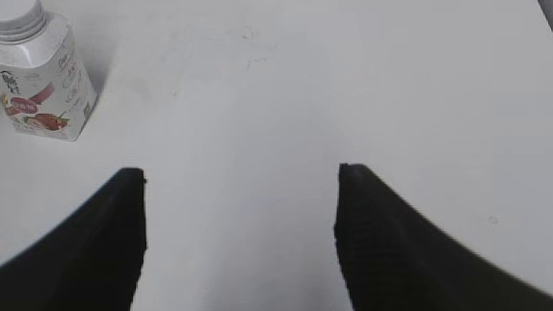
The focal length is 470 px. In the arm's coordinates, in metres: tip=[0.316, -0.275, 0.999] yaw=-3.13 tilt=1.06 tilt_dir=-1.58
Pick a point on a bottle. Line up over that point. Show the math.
Bottle: at (35, 77)
Spot straight below the gripper: below the picture
Error right in the picture ≈ -0.130 m
Error up in the picture ≈ 0.154 m
Picture right, in the arm's axes = (cos(yaw), sin(yaw)) = (cos(-3.13), sin(-3.13)) = (-1.000, -0.012)
Picture up, in the arm's axes = (-sin(yaw), cos(yaw)) = (0.012, -1.000)
Move = error right × picture right + error up × picture up = -0.130 × (-1.000, -0.012) + 0.154 × (0.012, -1.000) = (0.132, -0.152) m
Goal = tip + move = (0.316, -0.275) + (0.132, -0.152) = (0.448, -0.427) m
Distance to move = √(0.132² + (-0.152)²) = 0.201 m
Lined up already (within 0.02 m)? 0.201 ≥ 0.02, so no
